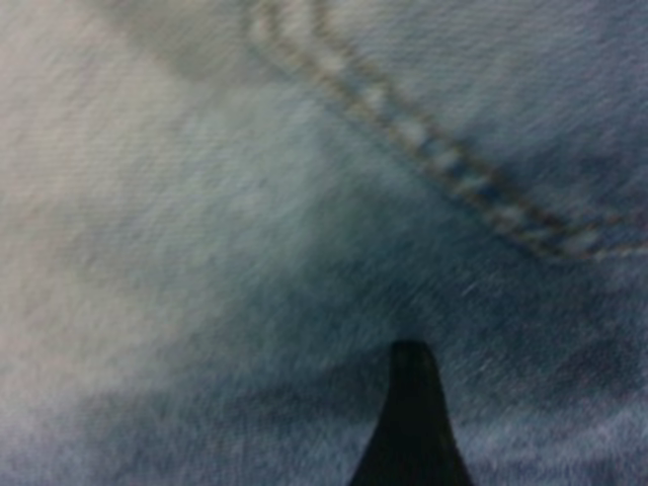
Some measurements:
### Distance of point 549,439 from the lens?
Approx. 129 mm

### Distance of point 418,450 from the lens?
Approx. 87 mm

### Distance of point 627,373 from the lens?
Approx. 127 mm

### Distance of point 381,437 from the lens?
Approx. 90 mm

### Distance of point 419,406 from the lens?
Approx. 99 mm

